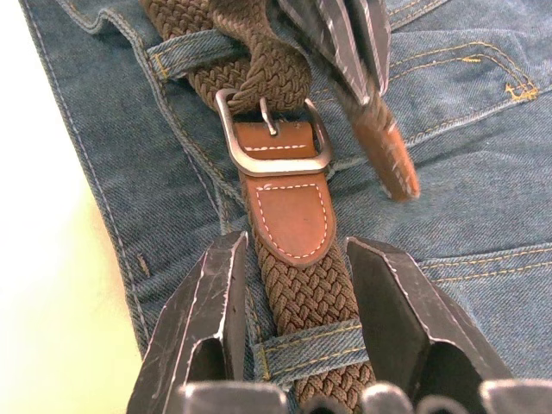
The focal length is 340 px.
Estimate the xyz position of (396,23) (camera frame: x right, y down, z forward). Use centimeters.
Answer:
(6.8, -10.2, 18.8)

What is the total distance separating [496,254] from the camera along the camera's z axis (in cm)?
14.6

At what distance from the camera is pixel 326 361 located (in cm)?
10.6

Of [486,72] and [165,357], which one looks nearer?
[165,357]

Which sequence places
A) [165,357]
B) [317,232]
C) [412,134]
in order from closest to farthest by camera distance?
[165,357] → [317,232] → [412,134]

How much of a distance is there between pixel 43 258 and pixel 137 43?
0.316 feet

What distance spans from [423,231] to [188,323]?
11.4 cm

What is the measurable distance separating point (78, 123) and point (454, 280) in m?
0.171

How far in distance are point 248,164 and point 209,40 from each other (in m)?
0.057

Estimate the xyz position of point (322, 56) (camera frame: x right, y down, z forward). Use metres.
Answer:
(0.016, -0.051, 0.116)

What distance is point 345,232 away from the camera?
0.447 ft

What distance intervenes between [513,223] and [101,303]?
180 millimetres

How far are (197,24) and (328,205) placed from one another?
0.094 m

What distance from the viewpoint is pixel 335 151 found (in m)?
0.147

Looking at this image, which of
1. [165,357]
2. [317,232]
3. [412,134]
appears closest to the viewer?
[165,357]

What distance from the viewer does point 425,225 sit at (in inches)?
5.68

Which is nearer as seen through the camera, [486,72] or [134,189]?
[134,189]

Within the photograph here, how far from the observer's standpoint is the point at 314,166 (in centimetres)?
13.1

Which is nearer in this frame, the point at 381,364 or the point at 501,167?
the point at 381,364

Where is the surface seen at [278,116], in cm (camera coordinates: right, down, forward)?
(0.2, -3.6, 14.0)

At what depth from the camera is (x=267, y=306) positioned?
0.387 feet

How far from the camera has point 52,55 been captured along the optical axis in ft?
0.514

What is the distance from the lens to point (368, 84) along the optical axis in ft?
0.377
